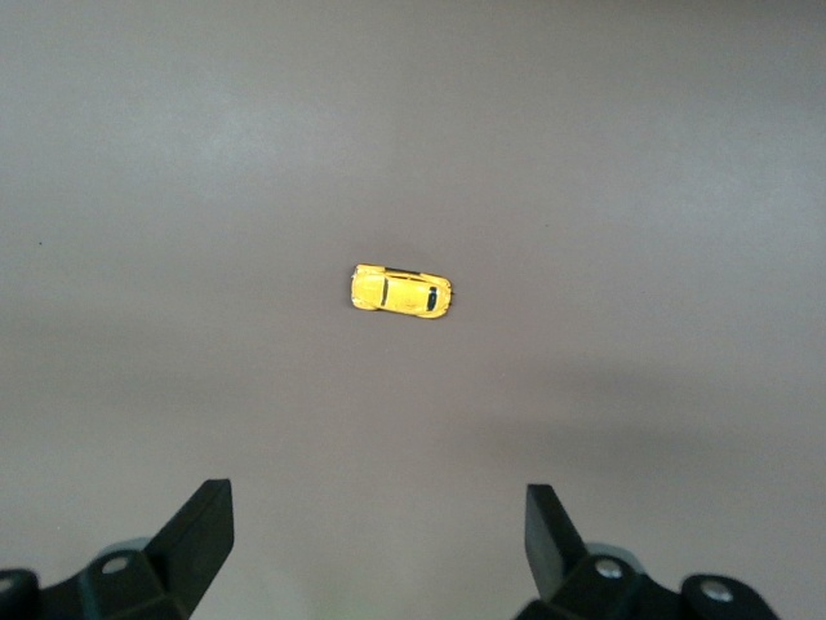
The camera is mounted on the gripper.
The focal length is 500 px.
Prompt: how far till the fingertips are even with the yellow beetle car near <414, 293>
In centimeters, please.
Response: 35.8 centimeters

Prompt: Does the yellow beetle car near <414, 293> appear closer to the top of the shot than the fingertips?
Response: yes

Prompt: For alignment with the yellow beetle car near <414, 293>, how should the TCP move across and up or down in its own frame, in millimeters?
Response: 13 millimeters right, then 37 millimeters up

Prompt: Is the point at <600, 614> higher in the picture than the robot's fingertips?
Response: no

